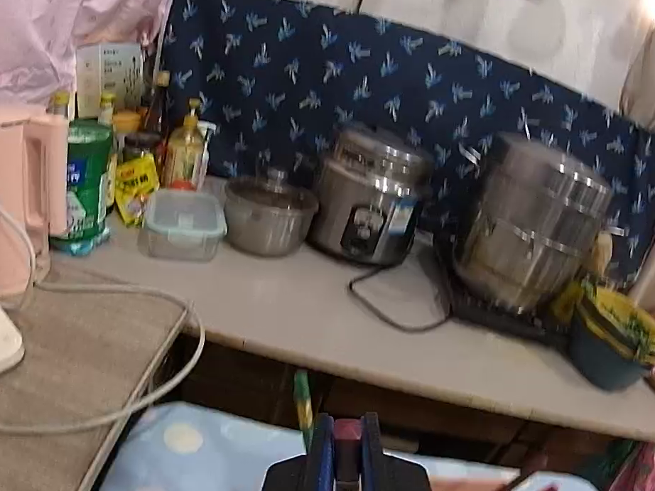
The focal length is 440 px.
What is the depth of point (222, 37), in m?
0.90
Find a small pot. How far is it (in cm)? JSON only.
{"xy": [268, 214], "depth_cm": 77.7}
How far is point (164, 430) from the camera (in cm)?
47.9
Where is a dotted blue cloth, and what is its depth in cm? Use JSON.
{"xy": [185, 464], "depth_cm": 44.9}
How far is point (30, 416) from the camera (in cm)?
35.1
